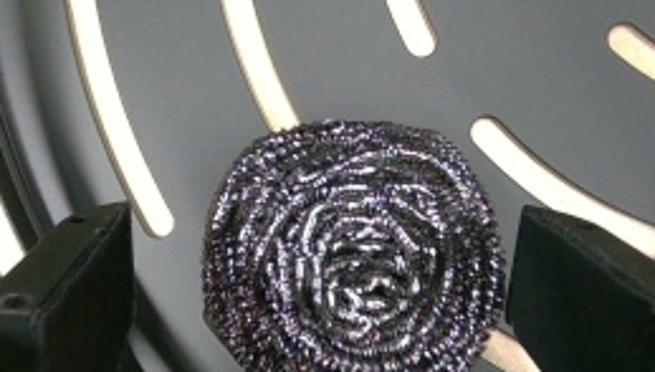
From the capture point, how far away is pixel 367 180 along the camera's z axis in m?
0.10

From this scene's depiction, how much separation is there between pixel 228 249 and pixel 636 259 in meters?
0.07

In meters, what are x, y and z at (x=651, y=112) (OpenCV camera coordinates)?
(0.081, -0.018, 0.147)

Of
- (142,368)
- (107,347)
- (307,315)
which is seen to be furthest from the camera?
(142,368)

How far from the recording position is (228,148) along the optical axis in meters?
0.14

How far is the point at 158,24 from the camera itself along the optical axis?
0.465ft

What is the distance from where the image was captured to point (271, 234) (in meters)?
0.10

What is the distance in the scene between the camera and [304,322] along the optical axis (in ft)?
0.34

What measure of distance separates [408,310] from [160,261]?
0.226 feet

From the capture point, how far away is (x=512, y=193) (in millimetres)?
145

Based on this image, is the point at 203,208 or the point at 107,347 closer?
the point at 107,347

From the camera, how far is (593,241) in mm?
89

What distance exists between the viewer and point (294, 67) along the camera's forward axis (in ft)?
0.47

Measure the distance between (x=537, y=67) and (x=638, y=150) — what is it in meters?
0.03

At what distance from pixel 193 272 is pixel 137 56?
0.06 metres

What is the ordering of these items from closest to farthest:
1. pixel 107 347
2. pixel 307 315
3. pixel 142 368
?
pixel 107 347 → pixel 307 315 → pixel 142 368

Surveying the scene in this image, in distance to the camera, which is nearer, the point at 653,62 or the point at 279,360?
the point at 279,360

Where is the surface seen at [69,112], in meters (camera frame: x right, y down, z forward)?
(-0.069, -0.020, 0.139)

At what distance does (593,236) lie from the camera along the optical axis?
91 millimetres

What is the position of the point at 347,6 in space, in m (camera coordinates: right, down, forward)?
(0.005, -0.047, 0.145)

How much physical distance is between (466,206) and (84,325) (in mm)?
70

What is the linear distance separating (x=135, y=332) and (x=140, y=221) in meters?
0.03

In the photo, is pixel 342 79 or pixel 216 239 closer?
pixel 216 239
